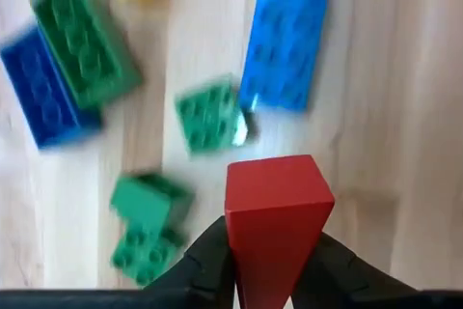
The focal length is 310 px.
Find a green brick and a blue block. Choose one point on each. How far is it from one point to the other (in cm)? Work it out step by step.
Green brick: pixel (94, 59), depth ≈ 16.9 cm
Blue block: pixel (62, 125), depth ≈ 17.7 cm
Offset across the image ≈ 4.1 cm
Depth offset = 17.7 - 16.9 = 0.8 cm
Distance = √(offset across the image² + depth offset²) = √(4.1² + 0.8²) = 4.2 cm
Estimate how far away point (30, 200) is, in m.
0.21
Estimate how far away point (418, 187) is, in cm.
15.5
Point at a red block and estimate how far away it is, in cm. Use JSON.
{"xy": [279, 206], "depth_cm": 7.2}
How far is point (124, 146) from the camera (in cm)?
19.1
